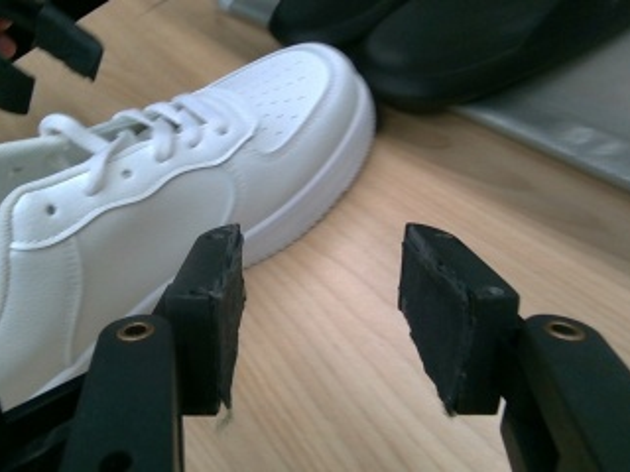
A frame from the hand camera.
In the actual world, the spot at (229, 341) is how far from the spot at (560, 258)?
About 17.5 cm.
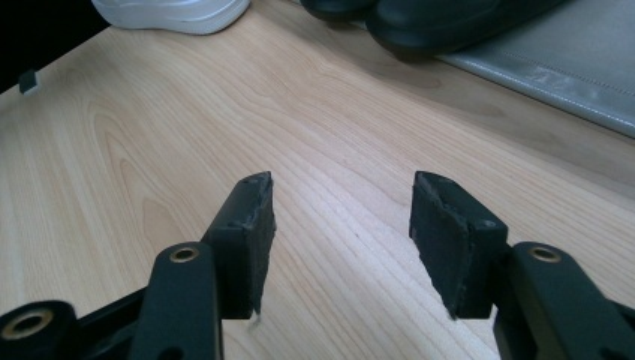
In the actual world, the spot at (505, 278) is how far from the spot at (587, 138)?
About 17.8 cm.
